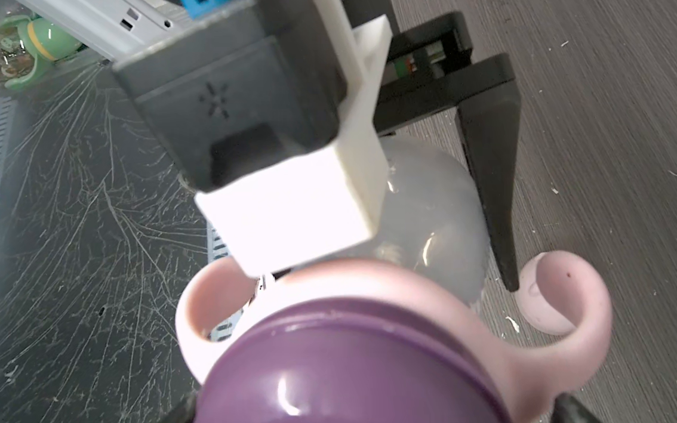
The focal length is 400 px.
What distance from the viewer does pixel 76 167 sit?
634mm

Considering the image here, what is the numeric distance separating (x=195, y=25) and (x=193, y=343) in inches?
3.50

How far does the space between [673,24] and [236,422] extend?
0.56 meters

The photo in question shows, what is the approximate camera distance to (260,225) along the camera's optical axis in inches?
3.25

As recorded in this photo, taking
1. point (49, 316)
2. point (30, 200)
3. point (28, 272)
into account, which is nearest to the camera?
point (49, 316)

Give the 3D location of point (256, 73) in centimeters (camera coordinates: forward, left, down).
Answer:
(6.8, 1.3, -2.2)

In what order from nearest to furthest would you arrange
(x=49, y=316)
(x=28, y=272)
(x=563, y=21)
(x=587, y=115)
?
(x=587, y=115), (x=563, y=21), (x=49, y=316), (x=28, y=272)

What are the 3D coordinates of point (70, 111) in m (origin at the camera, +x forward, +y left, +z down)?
(0.682, 0.419, -0.152)

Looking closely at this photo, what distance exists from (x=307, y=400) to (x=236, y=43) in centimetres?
5.6

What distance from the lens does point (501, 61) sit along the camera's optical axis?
0.421 feet

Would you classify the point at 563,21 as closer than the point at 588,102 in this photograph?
No

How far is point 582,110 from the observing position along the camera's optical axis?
40.6 centimetres

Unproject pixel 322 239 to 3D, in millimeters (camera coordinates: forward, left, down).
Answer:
(83, 3, 5)

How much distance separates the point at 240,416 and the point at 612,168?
43.1cm

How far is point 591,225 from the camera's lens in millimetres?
370

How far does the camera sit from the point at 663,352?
32.1cm

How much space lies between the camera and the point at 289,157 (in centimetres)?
7.5

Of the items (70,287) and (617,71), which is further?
(70,287)

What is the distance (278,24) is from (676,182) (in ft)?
1.46

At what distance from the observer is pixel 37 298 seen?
57.4cm

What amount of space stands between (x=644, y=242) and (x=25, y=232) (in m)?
0.77

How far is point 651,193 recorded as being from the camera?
0.36 m

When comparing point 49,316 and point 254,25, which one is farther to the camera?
point 49,316
